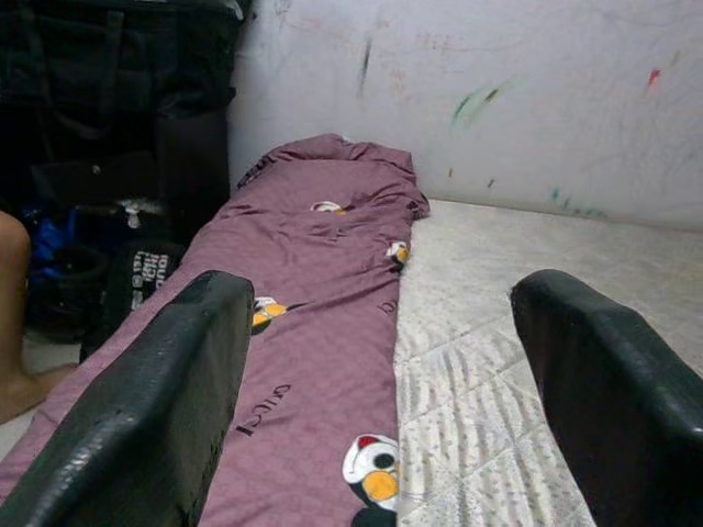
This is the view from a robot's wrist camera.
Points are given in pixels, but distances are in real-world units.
The point at (342, 108) and the point at (312, 509) are 102.9 cm apart.
The camera sees the point at (312, 509) at a depth of 43.9 cm.
The estimated depth of the point at (342, 108) from the camera is 122.6 cm.
From the lens, the point at (12, 247) is about 81.2 cm away.
The point at (345, 76) is at a depth of 119.1 cm.
The z-distance from the camera to the point at (476, 76) is 114.9 cm.
